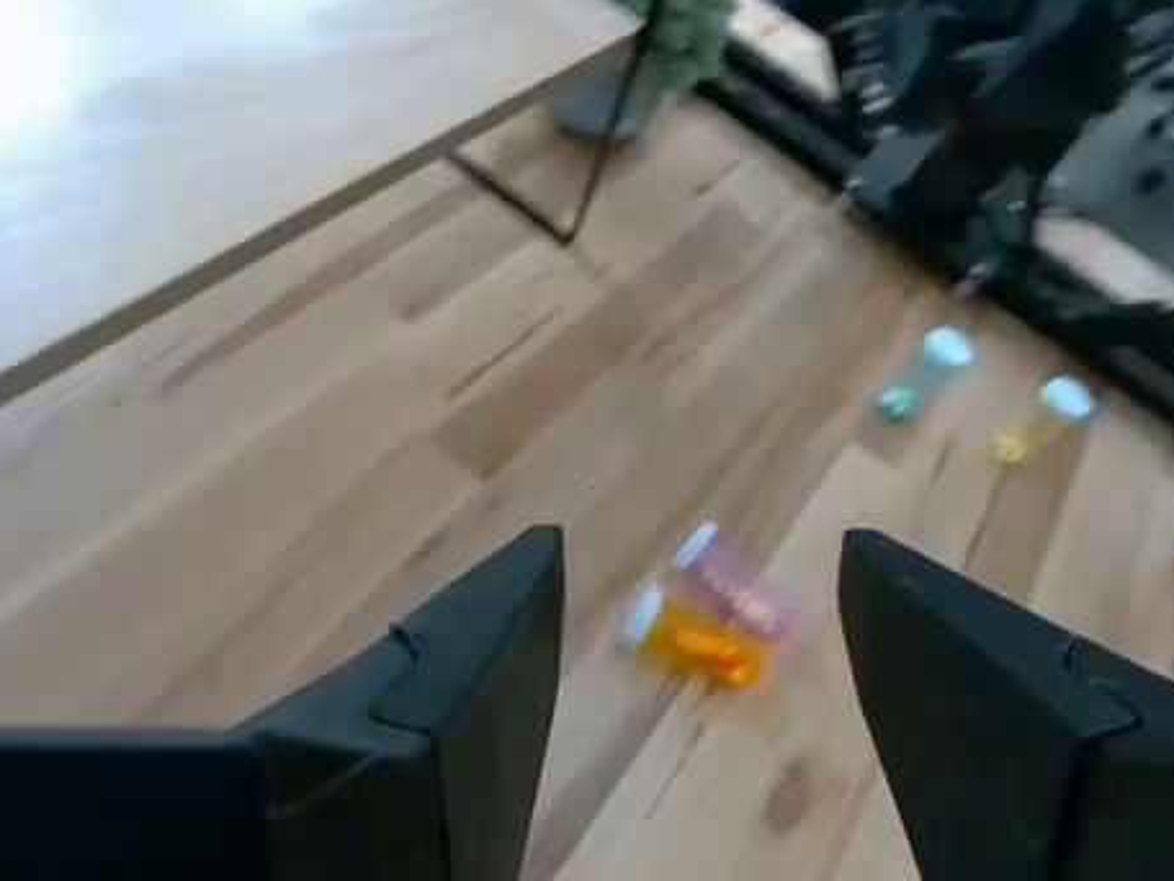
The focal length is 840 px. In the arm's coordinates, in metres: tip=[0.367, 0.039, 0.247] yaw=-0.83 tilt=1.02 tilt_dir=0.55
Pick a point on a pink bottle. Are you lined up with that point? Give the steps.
Pink bottle: at (732, 601)
Going straight down, the gripper lands at: (465, 880)
Offset right in the image: about 0.114 m
Offset up in the image: about 0.126 m
Image right, in the arm's axes = (cos(yaw), sin(yaw)) = (cos(-0.83), sin(-0.83)) = (0.675, -0.738)
Image up, in the arm's axes = (-sin(yaw), cos(yaw)) = (0.738, 0.675)
Move = offset right * image right + offset up * image up = 0.114 * (0.675, -0.738) + 0.126 * (0.738, 0.675) = (0.170, 0.001) m
Target = tip + move = (0.367, 0.039) + (0.170, 0.001) = (0.537, 0.040) m
Length of the move = sqrt(0.170^2 + 0.001^2) = 0.170 m
Lined up (within 0.02 m)? 0.170 >= 0.02, so no
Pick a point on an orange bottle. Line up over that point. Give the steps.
Orange bottle: at (701, 647)
Going straight down, the gripper lands at: (465, 880)
Offset right in the image: about 0.094 m
Offset up in the image: about 0.097 m
Image right, in the arm's axes = (cos(yaw), sin(yaw)) = (cos(-0.83), sin(-0.83)) = (0.675, -0.738)
Image up, in the arm's axes = (-sin(yaw), cos(yaw)) = (0.738, 0.675)
Move = offset right * image right + offset up * image up = 0.094 * (0.675, -0.738) + 0.097 * (0.738, 0.675) = (0.135, -0.004) m
Target = tip + move = (0.367, 0.039) + (0.135, -0.004) = (0.502, 0.035) m
Length of the move = sqrt(0.135^2 + (-0.004)^2) = 0.135 m
Lined up before the move (within 0.02 m)? 0.135 >= 0.02, so no
